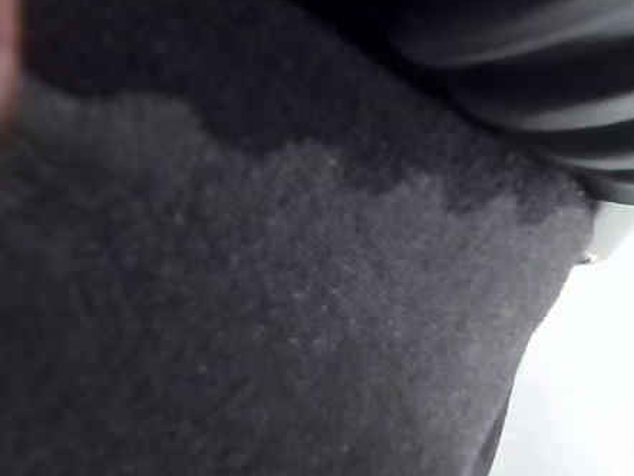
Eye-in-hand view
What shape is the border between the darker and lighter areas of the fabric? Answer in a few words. Wavy and uneven
Can you tell how far the dark cloth at (256, 383) is from the camera? No need to be exact. Reply in plain English. It's roughly 3 inches from the lens.
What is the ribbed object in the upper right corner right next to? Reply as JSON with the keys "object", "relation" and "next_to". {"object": "black ribbed object", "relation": "next to", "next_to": "dark grey fabric"}
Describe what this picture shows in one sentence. A blurry close-up of dark grey fabric with a darker patch across its upper part, a black ribbed object at the upper right and a bright white area at the lower right.
